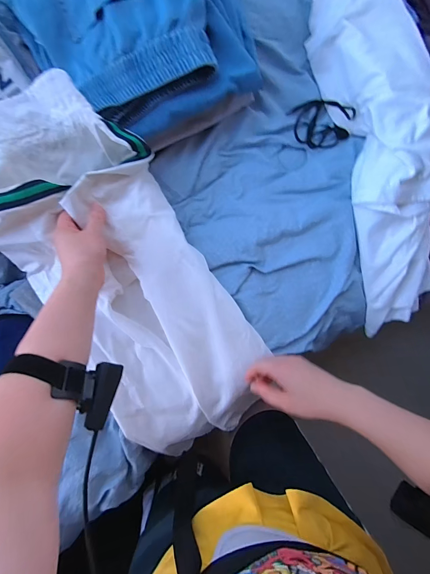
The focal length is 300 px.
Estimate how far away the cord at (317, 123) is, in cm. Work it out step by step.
Endpoints: (290, 113), (355, 113)
Physical size ≈ 11.2 cm
Size in the image = 355 - 290 = 65 px
Depth = focal length · physical size / size in the image = 300 · 11.2 / 65 = 51.7 cm
